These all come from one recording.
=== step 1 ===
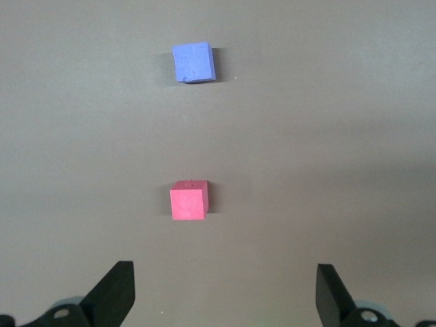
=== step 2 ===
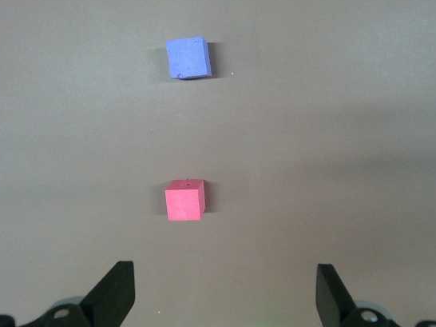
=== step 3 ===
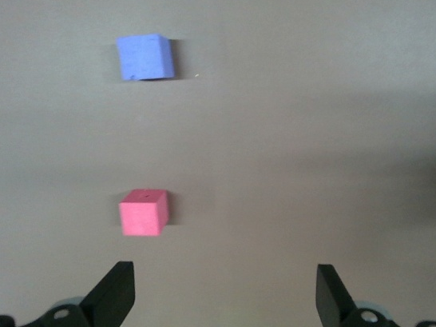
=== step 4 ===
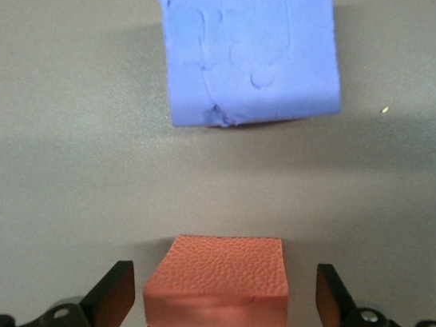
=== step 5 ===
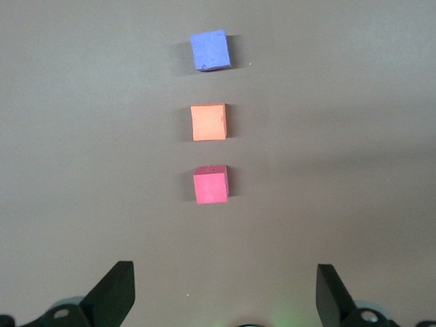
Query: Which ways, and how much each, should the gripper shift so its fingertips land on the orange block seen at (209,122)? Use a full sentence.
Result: Relative to the jaws and in their own frame, the orange block seen at (209,122) is 5.5 centimetres left, 10.3 centimetres up and 41.0 centimetres forward.
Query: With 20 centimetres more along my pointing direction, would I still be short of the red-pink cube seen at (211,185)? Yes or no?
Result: Yes.
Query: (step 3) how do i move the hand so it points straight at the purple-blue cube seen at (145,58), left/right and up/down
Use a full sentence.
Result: Depth aside, aligning with the purple-blue cube seen at (145,58) needs a move of 13.1 centimetres left and 18.7 centimetres up.
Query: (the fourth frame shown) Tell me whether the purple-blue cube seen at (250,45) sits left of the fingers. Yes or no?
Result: No.
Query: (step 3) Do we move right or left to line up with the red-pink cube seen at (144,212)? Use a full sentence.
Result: With the gripper as reference, the red-pink cube seen at (144,212) sits to the left.
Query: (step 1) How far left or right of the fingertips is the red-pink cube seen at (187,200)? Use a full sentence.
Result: The off-center distance of the red-pink cube seen at (187,200) from the gripper centerline is 9.6 centimetres left.
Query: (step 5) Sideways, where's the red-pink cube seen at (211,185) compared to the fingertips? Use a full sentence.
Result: With respect to the gripper tips, the lateral displacement of the red-pink cube seen at (211,185) is 5.6 centimetres left.
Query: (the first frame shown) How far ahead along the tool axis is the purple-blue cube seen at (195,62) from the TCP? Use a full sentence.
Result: The forward offset of the purple-blue cube seen at (195,62) from the gripper's fingertips along the approach axis is 37.1 centimetres.
